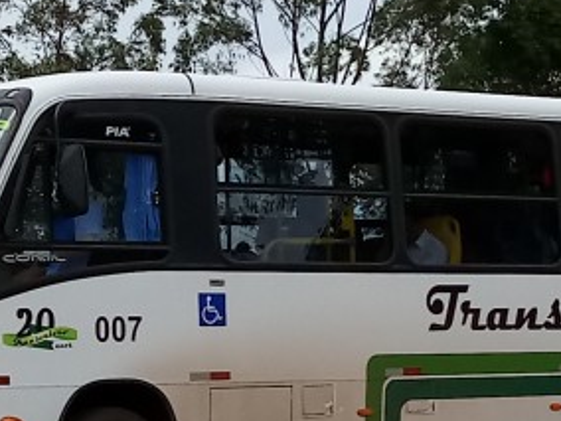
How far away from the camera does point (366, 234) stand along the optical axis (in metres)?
15.9

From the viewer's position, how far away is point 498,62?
4127 cm

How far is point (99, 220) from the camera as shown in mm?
14591

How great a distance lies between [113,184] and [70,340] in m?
1.11

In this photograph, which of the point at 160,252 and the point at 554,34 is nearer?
the point at 160,252

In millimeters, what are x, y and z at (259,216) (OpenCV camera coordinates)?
(-145, 42, 15399)

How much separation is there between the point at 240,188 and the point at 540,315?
2.88 meters

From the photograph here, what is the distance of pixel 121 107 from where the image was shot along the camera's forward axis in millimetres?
14799

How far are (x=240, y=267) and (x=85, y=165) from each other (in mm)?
1442

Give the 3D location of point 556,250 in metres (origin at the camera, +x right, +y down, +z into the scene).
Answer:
(2.14, 0.31, 17.02)

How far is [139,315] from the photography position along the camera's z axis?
14635 millimetres

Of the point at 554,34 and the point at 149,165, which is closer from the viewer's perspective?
the point at 149,165

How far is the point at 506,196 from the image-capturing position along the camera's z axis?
16803 mm

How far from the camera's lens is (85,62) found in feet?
128

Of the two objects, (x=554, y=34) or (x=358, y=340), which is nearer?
(x=358, y=340)

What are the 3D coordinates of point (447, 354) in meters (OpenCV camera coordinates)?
(1.24, 1.07, 16.24)

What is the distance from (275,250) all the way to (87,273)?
1.60m

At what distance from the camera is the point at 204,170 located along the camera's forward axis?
15.1 m

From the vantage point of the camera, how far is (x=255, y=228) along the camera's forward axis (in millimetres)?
15367

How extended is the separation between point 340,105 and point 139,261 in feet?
7.08

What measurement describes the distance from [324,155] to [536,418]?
274 centimetres
